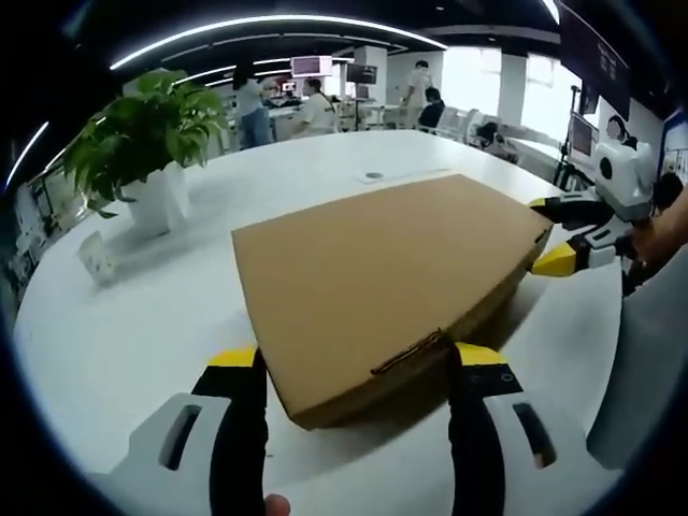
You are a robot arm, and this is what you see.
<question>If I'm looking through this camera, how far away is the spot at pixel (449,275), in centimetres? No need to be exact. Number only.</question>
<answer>13</answer>
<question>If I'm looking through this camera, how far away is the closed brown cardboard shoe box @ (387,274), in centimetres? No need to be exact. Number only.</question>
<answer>13</answer>
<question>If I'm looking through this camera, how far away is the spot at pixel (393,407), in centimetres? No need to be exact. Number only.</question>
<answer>15</answer>
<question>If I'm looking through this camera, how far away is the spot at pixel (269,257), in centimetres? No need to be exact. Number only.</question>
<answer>14</answer>
